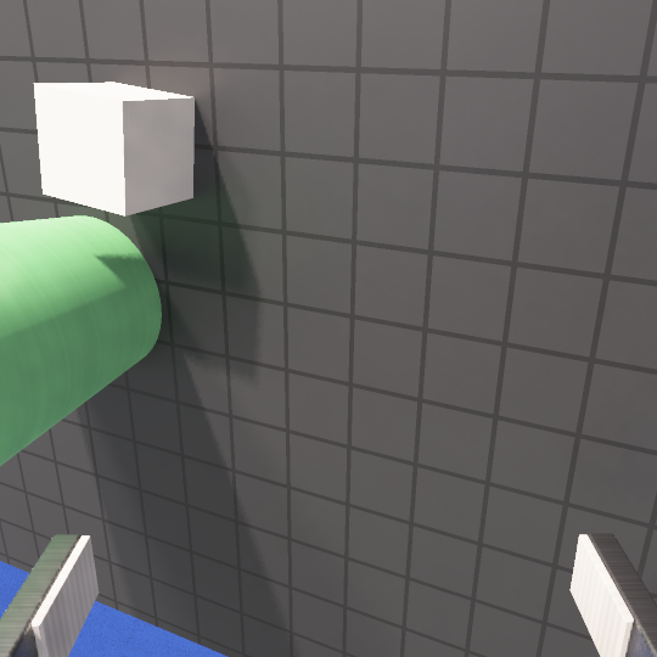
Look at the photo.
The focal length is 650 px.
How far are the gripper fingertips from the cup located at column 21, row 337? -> 9.1 cm.
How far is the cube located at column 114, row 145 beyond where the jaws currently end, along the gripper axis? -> 4.3 cm.
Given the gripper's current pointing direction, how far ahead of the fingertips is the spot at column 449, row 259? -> 3.6 cm.
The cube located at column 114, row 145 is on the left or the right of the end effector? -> Left.
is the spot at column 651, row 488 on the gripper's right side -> Yep.
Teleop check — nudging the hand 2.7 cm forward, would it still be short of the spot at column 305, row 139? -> Yep.
